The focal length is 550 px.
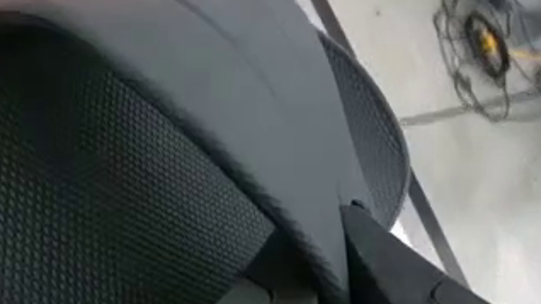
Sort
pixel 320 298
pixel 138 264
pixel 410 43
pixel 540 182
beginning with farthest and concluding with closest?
pixel 540 182
pixel 410 43
pixel 138 264
pixel 320 298

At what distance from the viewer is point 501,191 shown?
2.039 meters

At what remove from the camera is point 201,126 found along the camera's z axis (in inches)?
3.17

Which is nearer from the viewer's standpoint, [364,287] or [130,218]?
[364,287]

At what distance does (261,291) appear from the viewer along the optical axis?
7.0 cm

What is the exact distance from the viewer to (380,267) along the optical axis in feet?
0.253

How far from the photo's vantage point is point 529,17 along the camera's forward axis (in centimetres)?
231.1

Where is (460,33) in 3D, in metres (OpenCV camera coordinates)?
(0.731, -0.459, 2.103)

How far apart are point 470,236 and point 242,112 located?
6.270 feet

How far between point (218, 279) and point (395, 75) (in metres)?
1.726

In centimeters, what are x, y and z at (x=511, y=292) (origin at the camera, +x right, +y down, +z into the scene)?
(84.0, 49.2, 192.8)

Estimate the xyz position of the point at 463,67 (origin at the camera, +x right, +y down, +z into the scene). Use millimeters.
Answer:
(728, -321, 2063)

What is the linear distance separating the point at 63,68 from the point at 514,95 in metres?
2.394

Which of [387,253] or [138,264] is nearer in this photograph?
[387,253]

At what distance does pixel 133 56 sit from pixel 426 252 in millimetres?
1720

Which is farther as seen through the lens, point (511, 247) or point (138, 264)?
point (511, 247)

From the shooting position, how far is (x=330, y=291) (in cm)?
7.7

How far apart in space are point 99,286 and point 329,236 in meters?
0.067

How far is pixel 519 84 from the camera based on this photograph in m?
2.310

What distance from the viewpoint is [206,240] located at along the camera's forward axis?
144mm

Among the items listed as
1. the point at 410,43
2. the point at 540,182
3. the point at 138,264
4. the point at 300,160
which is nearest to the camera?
the point at 300,160

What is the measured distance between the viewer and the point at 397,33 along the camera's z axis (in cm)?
185.3

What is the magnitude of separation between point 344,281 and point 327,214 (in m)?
0.013
